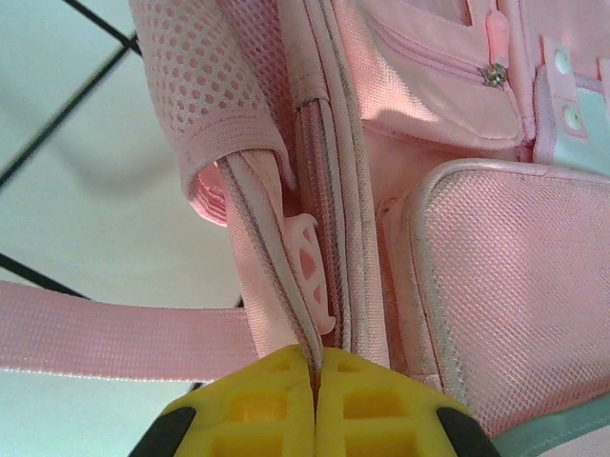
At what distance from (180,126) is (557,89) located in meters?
0.207

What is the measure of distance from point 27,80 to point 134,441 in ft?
0.467

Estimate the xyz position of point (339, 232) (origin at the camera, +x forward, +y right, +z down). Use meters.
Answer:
(0.097, 0.009, 0.001)

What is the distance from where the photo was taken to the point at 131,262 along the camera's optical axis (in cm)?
14.7

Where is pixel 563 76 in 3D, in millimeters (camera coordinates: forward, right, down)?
(204, 143, -84)

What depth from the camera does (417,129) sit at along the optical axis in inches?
6.48

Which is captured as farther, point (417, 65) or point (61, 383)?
point (417, 65)

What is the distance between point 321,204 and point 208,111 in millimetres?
36

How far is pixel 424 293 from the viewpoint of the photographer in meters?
0.139

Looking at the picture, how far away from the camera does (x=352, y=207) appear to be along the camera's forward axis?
0.327 feet

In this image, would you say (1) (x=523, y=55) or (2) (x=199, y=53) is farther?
(1) (x=523, y=55)

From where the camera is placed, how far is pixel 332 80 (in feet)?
0.350

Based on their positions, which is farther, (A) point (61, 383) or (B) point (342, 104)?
(A) point (61, 383)

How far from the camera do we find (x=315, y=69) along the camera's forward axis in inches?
4.22

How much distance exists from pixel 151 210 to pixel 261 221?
0.293 feet

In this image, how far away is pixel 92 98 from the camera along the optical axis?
152mm

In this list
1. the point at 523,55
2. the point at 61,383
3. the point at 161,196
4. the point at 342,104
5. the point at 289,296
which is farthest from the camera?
the point at 523,55

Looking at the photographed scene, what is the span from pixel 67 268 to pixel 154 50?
0.301 ft

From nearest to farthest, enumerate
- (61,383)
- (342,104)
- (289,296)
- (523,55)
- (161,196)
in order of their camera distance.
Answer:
1. (289,296)
2. (342,104)
3. (61,383)
4. (161,196)
5. (523,55)

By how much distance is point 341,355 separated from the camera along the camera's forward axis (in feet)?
0.269

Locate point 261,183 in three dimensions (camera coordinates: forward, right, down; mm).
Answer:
(85, -9, -11)

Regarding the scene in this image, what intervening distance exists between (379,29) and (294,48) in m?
0.058

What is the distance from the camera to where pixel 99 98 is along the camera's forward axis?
0.503ft
